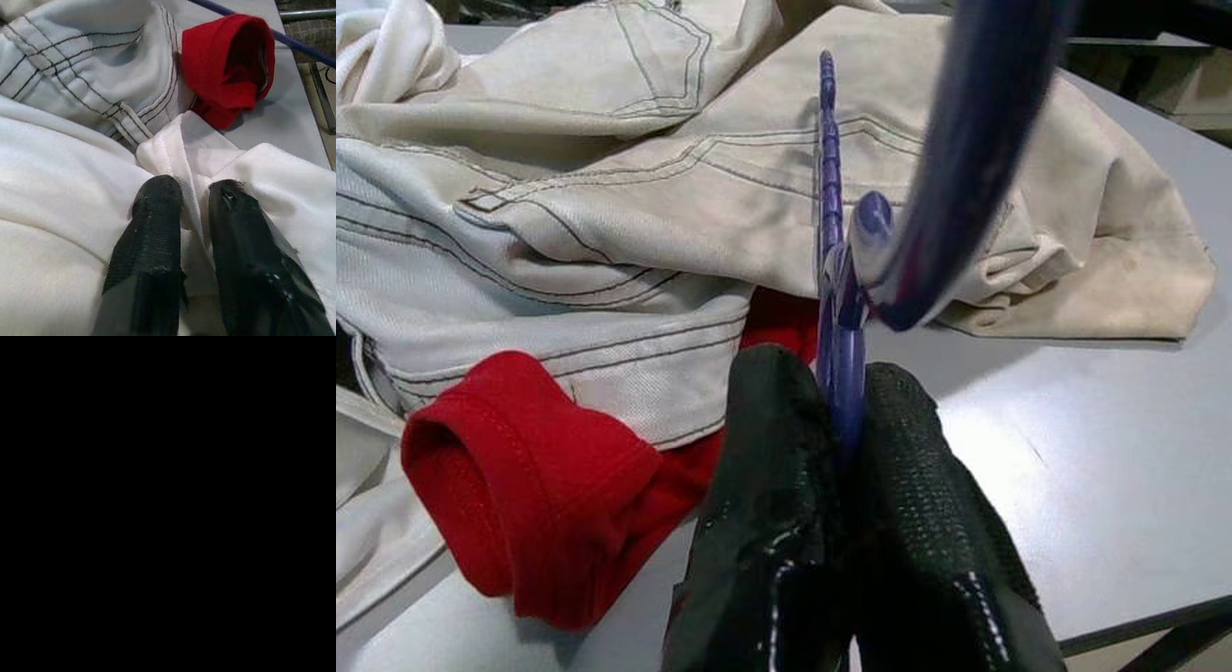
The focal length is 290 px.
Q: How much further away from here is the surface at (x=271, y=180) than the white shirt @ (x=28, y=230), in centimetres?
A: It's 2.7 cm farther away.
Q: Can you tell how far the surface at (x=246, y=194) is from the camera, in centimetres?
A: Roughly 8.7 cm.
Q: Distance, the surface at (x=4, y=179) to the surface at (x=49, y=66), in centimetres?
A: It's about 5.1 cm.
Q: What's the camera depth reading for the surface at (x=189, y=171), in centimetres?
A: That's 10.4 cm.
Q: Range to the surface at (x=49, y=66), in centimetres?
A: Somewhere near 11.1 cm.
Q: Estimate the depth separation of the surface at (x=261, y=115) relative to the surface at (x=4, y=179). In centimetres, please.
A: 11.0 cm behind.
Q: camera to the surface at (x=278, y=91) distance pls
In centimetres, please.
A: It's about 20.2 cm away.
